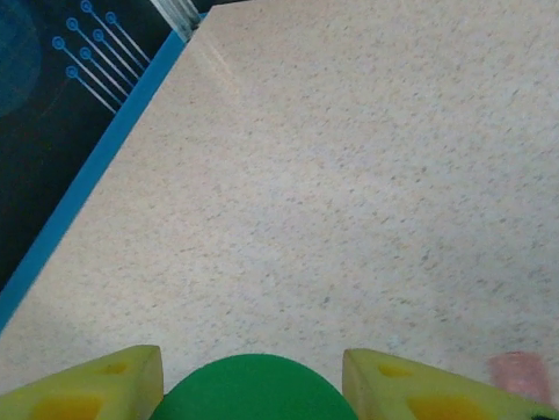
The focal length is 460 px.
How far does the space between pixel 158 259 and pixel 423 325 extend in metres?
0.286

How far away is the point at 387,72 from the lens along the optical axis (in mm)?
485

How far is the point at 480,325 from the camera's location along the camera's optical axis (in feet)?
1.061

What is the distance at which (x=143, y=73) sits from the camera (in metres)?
0.742

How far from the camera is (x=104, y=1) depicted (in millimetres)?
666

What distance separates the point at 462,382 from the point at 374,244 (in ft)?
1.044

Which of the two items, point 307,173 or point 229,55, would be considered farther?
point 229,55

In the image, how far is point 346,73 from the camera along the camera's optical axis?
51.2 centimetres

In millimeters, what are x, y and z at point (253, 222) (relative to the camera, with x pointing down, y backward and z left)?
(12, -461, 27)

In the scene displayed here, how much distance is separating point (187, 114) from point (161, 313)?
0.284 metres

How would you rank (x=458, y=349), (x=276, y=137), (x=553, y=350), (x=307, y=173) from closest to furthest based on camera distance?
1. (x=553, y=350)
2. (x=458, y=349)
3. (x=307, y=173)
4. (x=276, y=137)

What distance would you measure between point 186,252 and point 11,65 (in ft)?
1.179

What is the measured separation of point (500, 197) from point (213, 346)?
269 millimetres

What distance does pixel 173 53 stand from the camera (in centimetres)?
73.9

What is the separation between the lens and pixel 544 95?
0.391 meters

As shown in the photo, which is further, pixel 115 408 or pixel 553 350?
pixel 553 350

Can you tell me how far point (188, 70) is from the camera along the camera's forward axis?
668mm

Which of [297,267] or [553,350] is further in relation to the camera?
[297,267]

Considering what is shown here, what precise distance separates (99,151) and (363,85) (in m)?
0.416

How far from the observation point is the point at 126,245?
20.78 inches

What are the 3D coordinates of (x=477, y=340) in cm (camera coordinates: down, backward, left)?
(8.9, -31.9, -13.4)

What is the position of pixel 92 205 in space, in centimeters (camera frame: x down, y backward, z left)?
(-0.6, -60.1, 25.5)

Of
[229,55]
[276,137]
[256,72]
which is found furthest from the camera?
[229,55]
